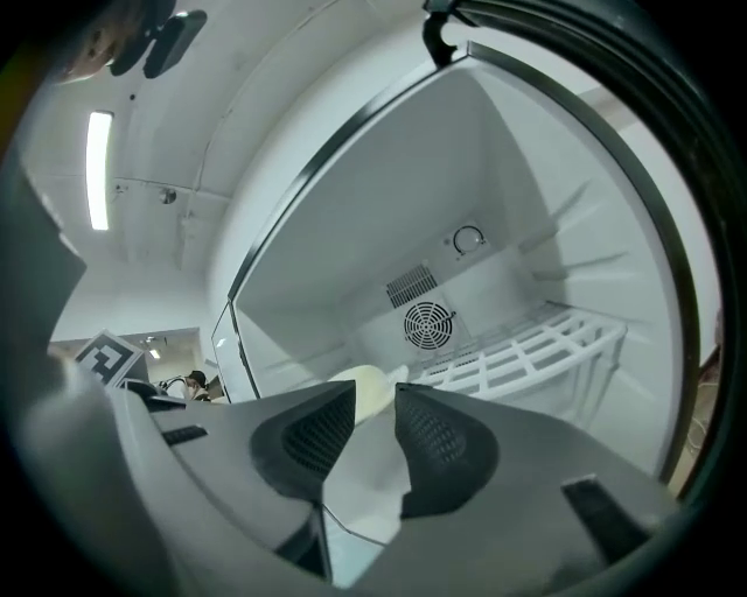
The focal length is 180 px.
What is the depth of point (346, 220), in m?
0.174
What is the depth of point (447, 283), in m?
0.273
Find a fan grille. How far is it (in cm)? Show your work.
Position in the image: (427, 324)
Edges: (404, 321), (451, 330)
Size in pixels = sqrt((451 - 404)^2 + (330 - 321)^2) = 48 px
Actual size ≈ 8.0 cm
Depth = focal length * actual size / size in pixels = 180 * 8.0 / 48 = 30.0 cm
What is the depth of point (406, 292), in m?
0.309
